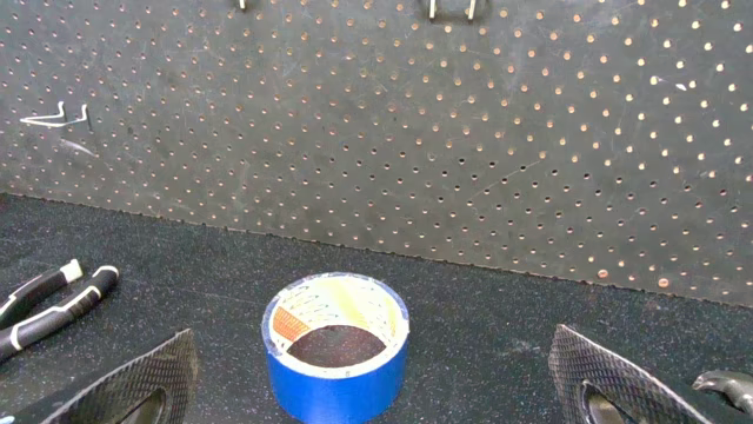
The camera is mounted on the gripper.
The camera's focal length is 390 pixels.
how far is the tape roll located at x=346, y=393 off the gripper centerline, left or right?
18mm left
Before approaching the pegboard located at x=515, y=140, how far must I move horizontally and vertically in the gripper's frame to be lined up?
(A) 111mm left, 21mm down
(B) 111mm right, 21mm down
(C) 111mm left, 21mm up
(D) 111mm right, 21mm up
(B)
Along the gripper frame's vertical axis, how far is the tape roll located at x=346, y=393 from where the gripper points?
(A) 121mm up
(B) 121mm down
(B)
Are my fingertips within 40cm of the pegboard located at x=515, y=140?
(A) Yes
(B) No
(A)
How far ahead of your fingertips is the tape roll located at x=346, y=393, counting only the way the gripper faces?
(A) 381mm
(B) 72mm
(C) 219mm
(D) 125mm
(B)
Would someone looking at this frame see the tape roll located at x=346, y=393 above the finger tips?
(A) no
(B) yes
(A)
